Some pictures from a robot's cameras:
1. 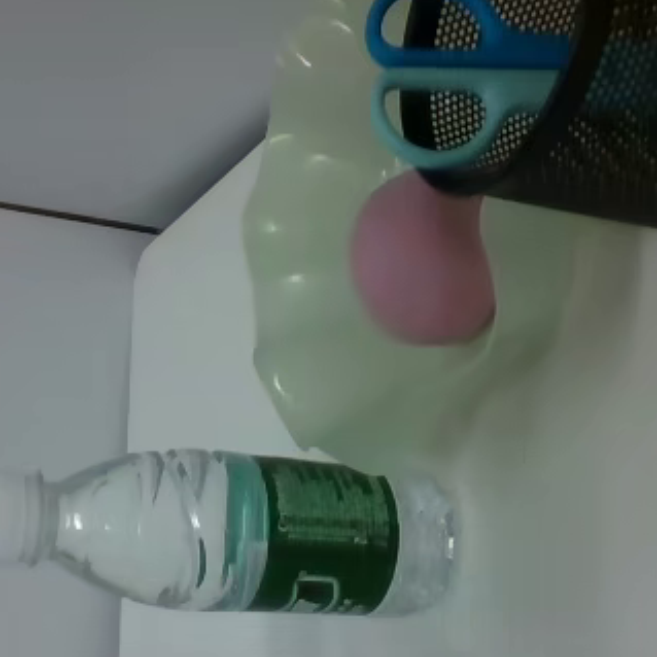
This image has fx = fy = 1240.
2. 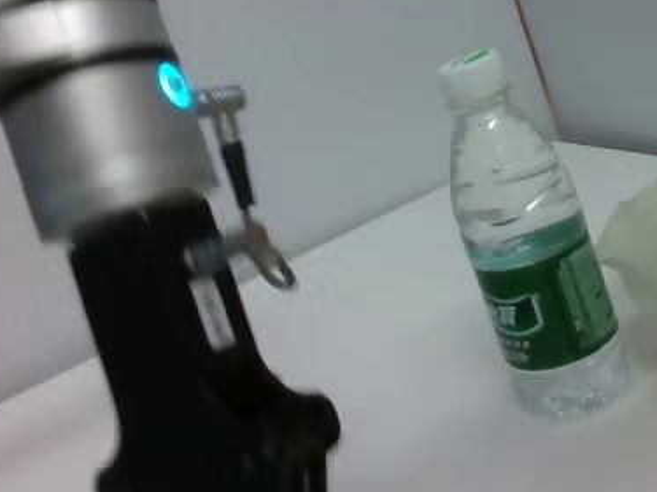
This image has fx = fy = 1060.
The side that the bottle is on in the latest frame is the right.
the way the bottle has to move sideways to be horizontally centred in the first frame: right.
